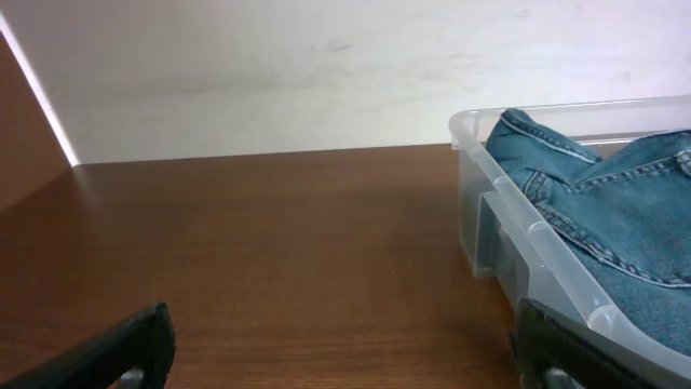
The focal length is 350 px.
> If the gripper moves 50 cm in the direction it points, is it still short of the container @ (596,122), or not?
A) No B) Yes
A) No
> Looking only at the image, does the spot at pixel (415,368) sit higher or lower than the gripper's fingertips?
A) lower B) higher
A) lower
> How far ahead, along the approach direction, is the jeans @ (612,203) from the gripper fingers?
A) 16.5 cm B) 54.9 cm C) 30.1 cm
A) 16.5 cm
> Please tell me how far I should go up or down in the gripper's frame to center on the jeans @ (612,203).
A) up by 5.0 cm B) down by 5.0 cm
B) down by 5.0 cm
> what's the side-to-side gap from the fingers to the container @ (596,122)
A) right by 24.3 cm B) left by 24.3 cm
A) right by 24.3 cm
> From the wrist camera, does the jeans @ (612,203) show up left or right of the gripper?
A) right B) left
A) right
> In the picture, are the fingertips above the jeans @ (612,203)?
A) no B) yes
A) no
